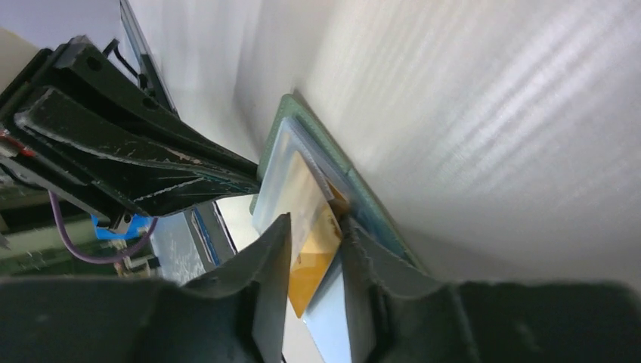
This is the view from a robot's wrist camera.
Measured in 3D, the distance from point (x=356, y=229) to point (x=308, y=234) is 0.047 meters.
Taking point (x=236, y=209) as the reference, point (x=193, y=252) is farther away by 0.156 meters.
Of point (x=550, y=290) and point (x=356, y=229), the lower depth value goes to point (x=550, y=290).
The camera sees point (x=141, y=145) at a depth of 0.180 meters.
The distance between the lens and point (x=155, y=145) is 0.184 meters.
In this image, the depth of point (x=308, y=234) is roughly 0.162 meters.
